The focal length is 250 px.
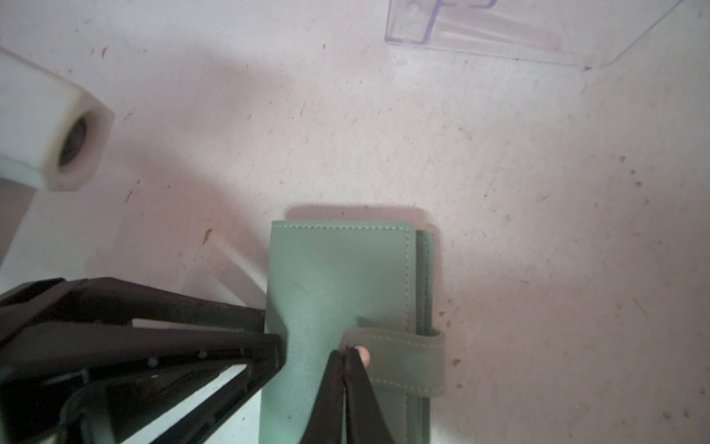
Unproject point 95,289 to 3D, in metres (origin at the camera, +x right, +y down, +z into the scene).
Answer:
(-0.100, 0.026, 0.101)

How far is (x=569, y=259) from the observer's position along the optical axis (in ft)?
0.347

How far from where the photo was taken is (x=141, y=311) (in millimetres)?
108

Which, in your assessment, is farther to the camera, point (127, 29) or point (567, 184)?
point (127, 29)

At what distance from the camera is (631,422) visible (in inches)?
3.79

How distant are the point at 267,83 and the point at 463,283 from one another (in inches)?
5.87

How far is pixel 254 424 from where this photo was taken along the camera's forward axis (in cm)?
13.1

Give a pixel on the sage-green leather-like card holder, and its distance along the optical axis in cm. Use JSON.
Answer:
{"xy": [337, 276], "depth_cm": 10.9}

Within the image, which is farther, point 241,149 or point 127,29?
point 127,29

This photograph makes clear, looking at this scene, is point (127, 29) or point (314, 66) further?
point (127, 29)

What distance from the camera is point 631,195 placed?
103 millimetres

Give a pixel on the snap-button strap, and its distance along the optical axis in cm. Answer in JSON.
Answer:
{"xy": [407, 357], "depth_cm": 9.7}

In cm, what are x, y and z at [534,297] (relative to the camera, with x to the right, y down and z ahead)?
(8.4, 3.1, 10.8)

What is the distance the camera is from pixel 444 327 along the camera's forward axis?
11.5 cm

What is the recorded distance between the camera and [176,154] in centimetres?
16.0

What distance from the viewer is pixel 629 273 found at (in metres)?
0.101

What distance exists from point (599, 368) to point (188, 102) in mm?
249

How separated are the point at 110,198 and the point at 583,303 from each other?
271 millimetres

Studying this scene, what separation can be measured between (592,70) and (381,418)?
0.519 ft
